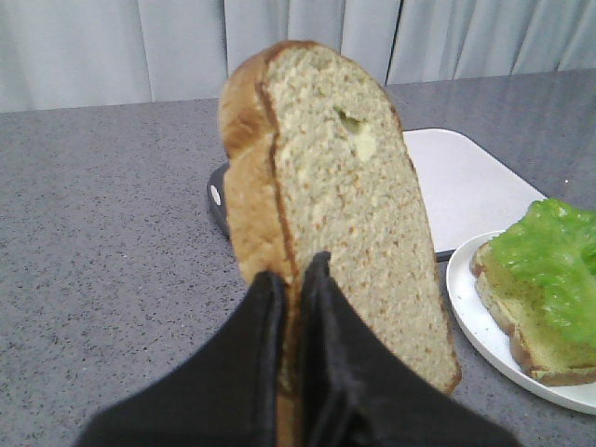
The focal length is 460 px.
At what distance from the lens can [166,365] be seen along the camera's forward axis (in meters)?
0.321

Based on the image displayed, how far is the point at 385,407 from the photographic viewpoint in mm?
63

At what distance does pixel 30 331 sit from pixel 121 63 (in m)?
0.432

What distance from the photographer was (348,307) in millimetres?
99

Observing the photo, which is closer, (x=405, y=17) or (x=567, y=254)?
(x=567, y=254)

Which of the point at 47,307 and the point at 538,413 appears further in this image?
the point at 47,307

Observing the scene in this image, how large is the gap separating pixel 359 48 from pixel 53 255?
21.91 inches

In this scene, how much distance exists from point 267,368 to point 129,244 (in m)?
0.377

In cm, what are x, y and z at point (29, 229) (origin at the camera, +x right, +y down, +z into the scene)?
(-25.4, 2.5, 43.5)

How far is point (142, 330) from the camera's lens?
34.5cm

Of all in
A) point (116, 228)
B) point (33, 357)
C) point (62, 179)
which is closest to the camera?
point (33, 357)

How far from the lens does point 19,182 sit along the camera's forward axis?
1.642ft

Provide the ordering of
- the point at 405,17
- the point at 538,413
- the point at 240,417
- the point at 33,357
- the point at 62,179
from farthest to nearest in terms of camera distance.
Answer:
1. the point at 405,17
2. the point at 62,179
3. the point at 33,357
4. the point at 538,413
5. the point at 240,417

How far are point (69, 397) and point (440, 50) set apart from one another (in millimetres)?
755

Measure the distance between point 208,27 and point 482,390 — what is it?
57.2cm

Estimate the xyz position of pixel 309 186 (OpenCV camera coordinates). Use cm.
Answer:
(0.3, -0.5, 12.9)

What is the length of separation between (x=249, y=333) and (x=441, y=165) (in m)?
0.514

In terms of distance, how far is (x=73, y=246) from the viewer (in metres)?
0.419

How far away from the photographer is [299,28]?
2.304 feet

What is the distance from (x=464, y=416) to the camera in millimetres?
64

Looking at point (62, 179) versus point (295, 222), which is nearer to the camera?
point (295, 222)

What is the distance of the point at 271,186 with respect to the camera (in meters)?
0.119

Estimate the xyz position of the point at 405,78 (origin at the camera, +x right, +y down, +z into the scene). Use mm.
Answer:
(190, -221, 816)
